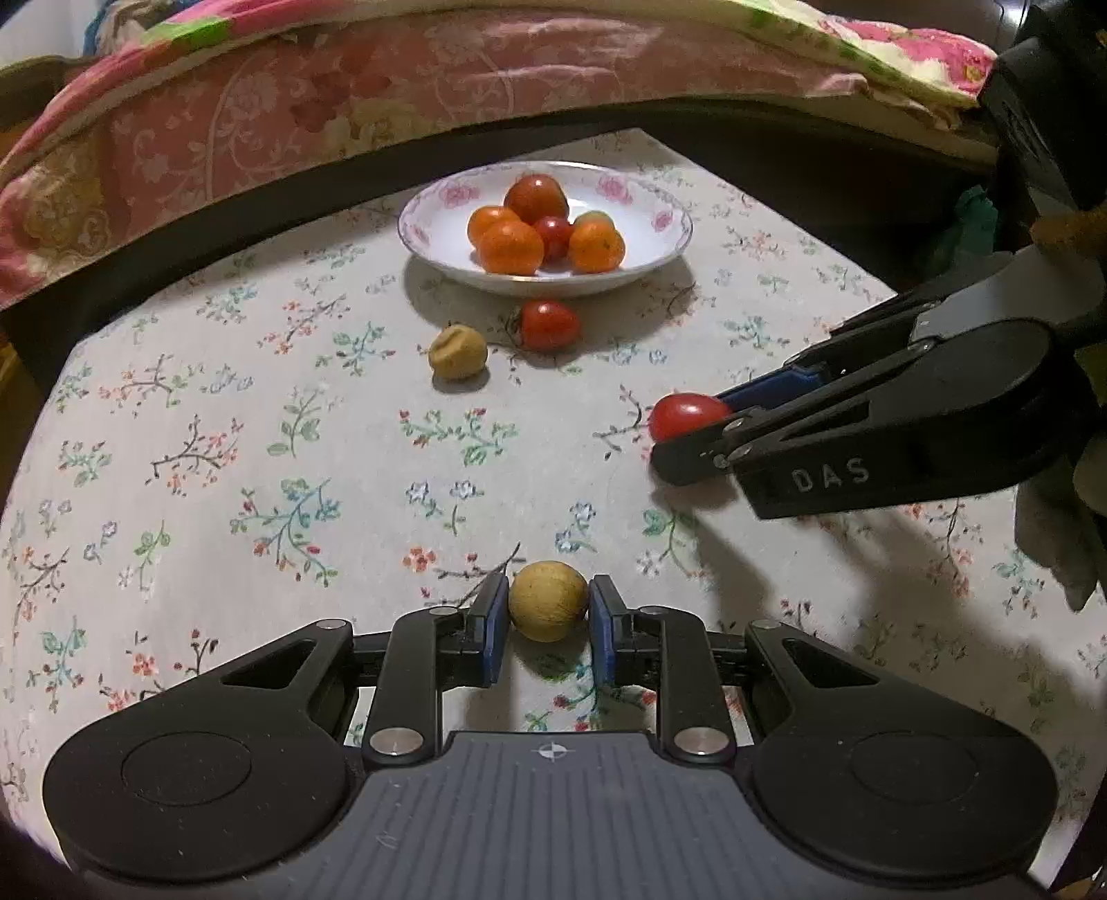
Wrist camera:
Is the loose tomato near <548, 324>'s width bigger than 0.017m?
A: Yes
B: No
A
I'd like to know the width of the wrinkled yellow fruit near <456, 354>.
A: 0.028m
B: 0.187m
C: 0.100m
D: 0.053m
A
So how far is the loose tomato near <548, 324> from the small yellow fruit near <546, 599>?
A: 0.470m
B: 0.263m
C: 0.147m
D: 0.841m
C
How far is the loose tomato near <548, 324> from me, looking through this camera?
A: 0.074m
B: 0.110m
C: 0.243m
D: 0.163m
C
